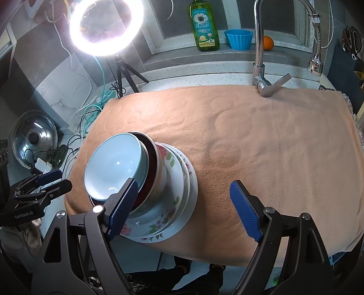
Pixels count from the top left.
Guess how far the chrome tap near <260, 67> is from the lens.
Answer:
Around 29.0 cm
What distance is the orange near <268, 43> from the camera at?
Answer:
Around 32.9 cm
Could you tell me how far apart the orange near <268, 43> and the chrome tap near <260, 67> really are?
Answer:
Around 19.1 cm
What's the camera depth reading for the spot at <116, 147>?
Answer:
Around 20.8 cm
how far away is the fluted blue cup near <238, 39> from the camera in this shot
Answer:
Around 35.5 cm
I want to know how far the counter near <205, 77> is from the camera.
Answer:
Around 48.5 cm
